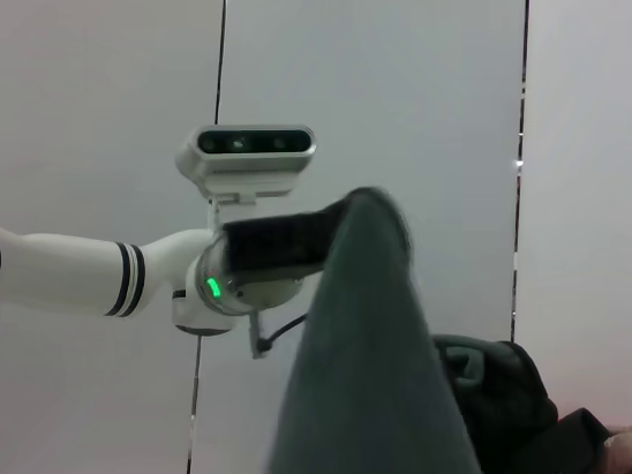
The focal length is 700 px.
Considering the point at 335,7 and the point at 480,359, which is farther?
the point at 335,7

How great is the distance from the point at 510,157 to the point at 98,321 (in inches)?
21.50

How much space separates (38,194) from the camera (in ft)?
2.504

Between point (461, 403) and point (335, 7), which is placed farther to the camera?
point (335, 7)

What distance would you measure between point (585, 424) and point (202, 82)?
546 millimetres

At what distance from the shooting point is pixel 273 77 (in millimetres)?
840

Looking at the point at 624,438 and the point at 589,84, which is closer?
the point at 624,438

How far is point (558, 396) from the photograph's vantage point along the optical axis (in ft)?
2.640

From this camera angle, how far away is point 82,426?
75.8 centimetres

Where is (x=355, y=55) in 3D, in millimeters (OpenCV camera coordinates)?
(50, -225, 869)

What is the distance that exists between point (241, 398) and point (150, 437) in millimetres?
107

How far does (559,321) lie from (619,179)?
0.179m

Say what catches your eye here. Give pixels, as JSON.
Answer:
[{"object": "towel", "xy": [360, 392]}]

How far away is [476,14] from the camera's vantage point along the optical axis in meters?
0.917

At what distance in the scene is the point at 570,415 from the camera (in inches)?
22.14

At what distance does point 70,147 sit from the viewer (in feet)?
2.545

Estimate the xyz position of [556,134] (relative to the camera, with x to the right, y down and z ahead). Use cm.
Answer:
(29.5, -12.6, 85.8)

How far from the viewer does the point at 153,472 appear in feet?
2.542
